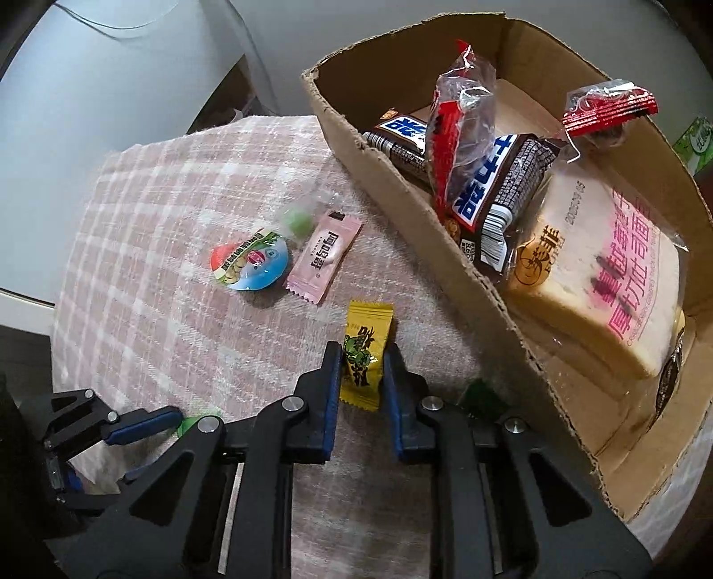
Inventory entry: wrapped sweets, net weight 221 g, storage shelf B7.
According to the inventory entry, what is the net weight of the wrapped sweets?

The net weight of the wrapped sweets is 221 g.

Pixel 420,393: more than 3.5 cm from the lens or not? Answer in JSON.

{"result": true}

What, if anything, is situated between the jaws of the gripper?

A small yellow wrapped packet

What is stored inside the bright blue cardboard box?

The cardboard box is brown rather than blue, and it contains packaged snacks.

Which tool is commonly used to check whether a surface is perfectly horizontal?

A spirit level

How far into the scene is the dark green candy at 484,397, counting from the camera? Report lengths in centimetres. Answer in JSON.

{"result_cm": 9.5}

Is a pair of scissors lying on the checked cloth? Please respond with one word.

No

